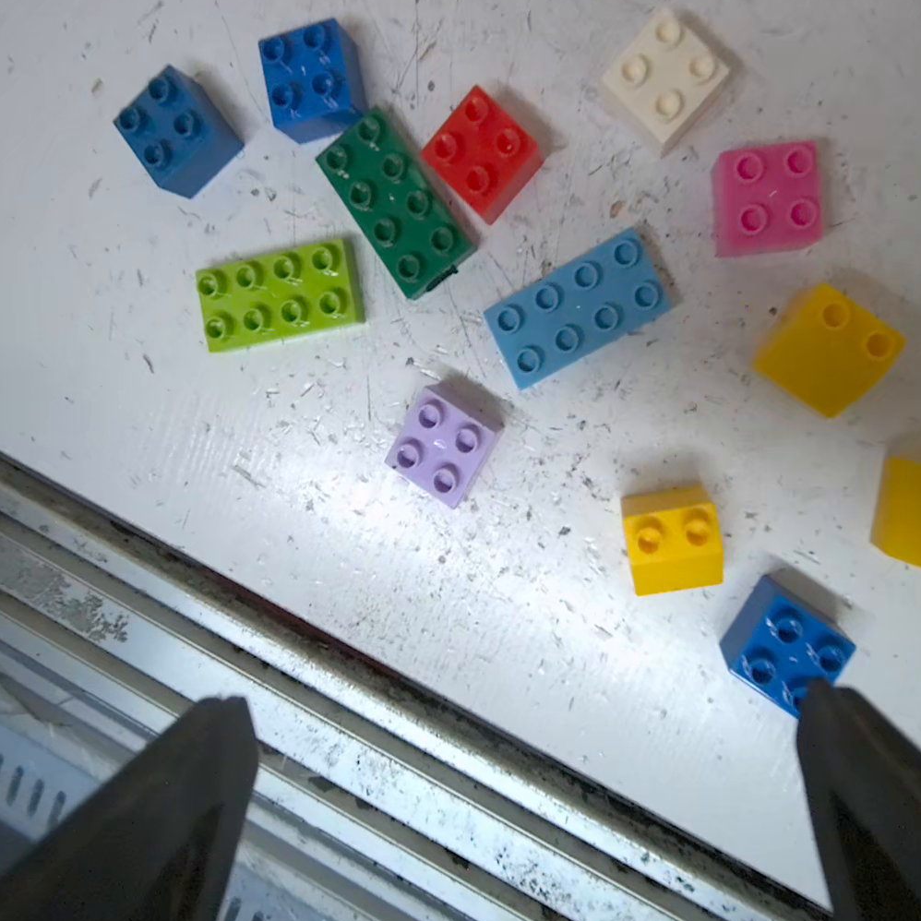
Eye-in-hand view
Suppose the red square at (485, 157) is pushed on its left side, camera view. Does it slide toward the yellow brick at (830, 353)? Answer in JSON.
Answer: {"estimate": "yes"}
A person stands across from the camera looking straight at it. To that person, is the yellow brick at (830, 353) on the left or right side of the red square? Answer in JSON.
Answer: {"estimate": "left"}
